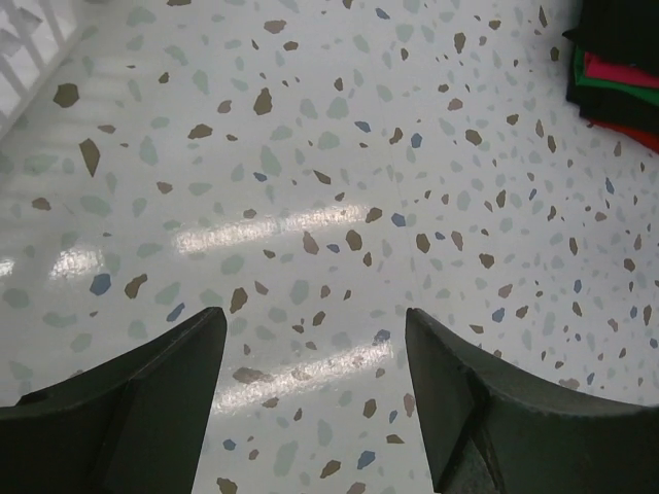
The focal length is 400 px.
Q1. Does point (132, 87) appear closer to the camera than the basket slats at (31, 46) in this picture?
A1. No

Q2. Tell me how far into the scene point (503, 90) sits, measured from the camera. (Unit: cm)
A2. 43.3 centimetres

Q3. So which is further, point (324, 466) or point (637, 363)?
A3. Point (637, 363)

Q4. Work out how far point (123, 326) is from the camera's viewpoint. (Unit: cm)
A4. 27.9 centimetres

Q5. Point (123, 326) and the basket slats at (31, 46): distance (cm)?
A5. 17.9 centimetres

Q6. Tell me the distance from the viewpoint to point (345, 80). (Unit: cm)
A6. 36.2 centimetres

